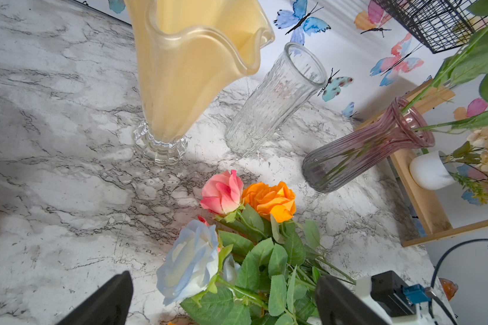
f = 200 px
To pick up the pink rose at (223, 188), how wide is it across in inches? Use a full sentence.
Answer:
Width-wise, the pink rose at (223, 188) comes in at 2.0 inches.
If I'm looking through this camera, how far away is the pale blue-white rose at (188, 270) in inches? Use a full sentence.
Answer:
The pale blue-white rose at (188, 270) lies at roughly 7.1 inches from the camera.
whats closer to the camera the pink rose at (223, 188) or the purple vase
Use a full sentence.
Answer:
Comparing the pink rose at (223, 188) and the purple vase, the smaller distance from the camera belongs to the pink rose.
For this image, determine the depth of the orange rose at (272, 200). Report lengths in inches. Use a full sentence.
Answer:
The orange rose at (272, 200) has a depth from the camera of 11.2 inches.
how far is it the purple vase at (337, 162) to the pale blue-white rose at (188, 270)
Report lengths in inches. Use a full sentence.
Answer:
The 3D distance between the purple vase at (337, 162) and the pale blue-white rose at (188, 270) comes to 14.3 inches.
